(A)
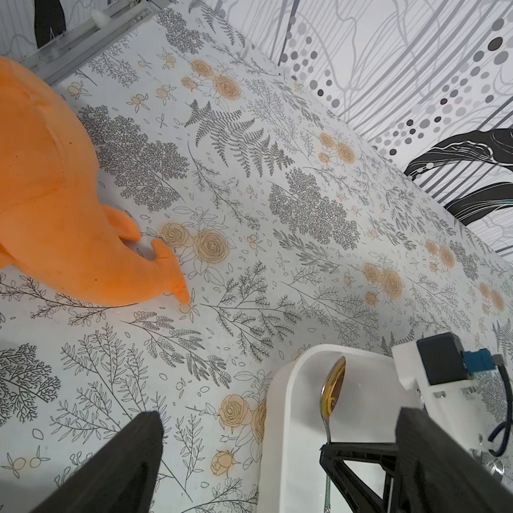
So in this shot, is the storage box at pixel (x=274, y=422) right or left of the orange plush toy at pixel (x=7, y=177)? Right
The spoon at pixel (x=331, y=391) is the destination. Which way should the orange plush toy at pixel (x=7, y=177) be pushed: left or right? Right
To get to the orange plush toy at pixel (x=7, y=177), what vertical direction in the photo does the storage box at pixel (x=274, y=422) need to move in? Up
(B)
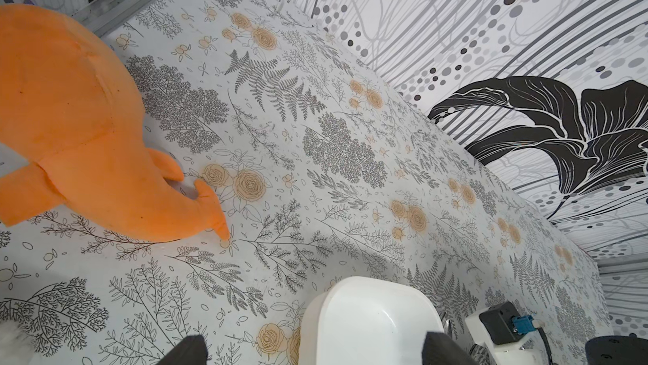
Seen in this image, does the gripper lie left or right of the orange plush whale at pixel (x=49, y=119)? Right
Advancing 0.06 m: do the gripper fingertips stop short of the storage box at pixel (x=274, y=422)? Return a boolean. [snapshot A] True
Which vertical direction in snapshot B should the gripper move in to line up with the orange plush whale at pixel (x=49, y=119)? Up
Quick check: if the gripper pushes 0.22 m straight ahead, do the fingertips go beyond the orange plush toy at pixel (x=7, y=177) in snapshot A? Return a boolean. True
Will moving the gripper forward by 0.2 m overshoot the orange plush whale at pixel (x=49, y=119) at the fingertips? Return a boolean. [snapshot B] True
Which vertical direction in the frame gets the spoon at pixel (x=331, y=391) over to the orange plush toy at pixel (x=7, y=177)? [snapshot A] Up
